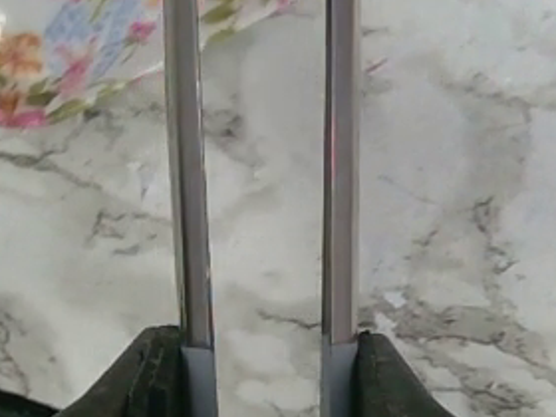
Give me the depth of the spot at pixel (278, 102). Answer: Close to 25.7 centimetres.
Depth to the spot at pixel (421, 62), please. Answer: Roughly 25.7 centimetres from the viewpoint.
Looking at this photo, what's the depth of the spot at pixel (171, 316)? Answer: Around 28.2 centimetres.
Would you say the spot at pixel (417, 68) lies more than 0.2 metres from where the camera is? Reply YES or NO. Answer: YES
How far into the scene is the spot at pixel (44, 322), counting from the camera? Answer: Roughly 27.7 centimetres from the viewpoint.
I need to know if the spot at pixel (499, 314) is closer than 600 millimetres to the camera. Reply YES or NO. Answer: YES
